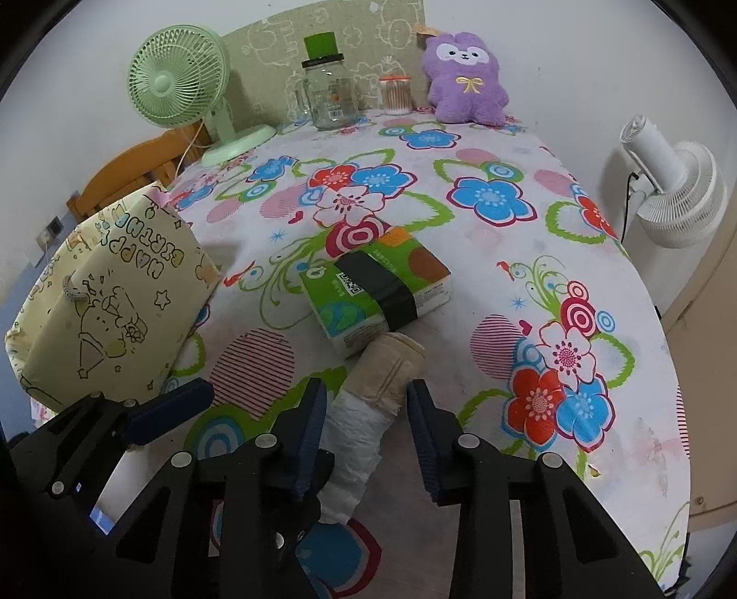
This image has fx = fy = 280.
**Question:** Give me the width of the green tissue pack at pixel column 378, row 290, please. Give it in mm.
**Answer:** 72 millimetres

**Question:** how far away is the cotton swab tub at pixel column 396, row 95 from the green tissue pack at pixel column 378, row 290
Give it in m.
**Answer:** 0.465 metres

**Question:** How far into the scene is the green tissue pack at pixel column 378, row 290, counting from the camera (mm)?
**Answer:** 142 millimetres

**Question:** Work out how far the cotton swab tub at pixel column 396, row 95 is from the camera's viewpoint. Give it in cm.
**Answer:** 39.7 centimetres

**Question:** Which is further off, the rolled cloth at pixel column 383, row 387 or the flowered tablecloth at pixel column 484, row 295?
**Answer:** the flowered tablecloth

